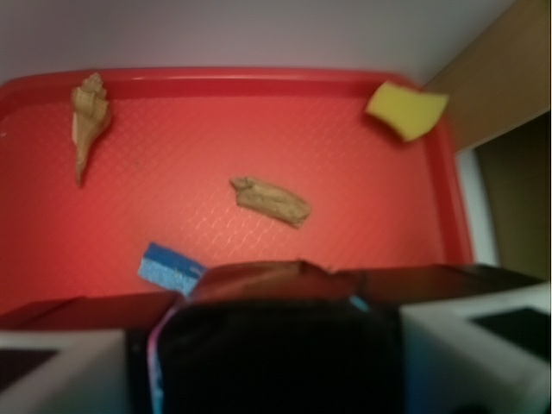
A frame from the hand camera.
Give the depth of pixel column 463, row 73 relative to the camera. Measure in inches. Number only.
8.6

does pixel column 193, row 68 sit further than 23 in away from the lens
Return a boolean.
False

How far apart, point to point, are pixel column 177, row 199 and pixel column 22, row 258 (inches)? Number only.
4.9

distance camera pixel column 22, row 258
Measure in inches. Number only.
7.9

Depth reading at pixel column 177, row 199 (inches)? Number only.
8.7

